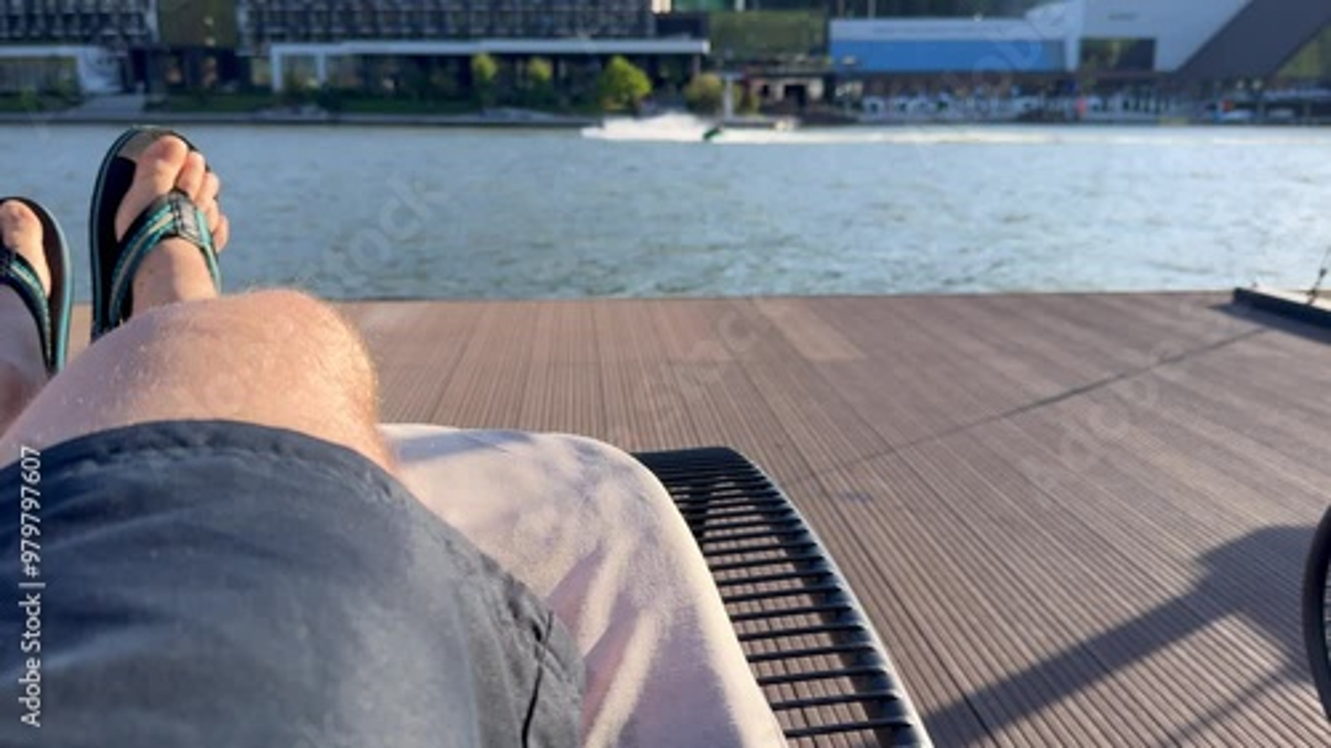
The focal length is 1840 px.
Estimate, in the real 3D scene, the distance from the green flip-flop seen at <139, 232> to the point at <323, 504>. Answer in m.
Approx. 0.888 meters
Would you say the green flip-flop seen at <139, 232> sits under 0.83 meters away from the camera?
No
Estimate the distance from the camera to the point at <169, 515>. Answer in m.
Approx. 0.902 meters
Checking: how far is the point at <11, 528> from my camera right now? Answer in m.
Approx. 0.894 meters
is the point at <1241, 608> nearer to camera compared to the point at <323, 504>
No
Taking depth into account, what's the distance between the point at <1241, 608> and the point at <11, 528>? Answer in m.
Approx. 1.246 meters
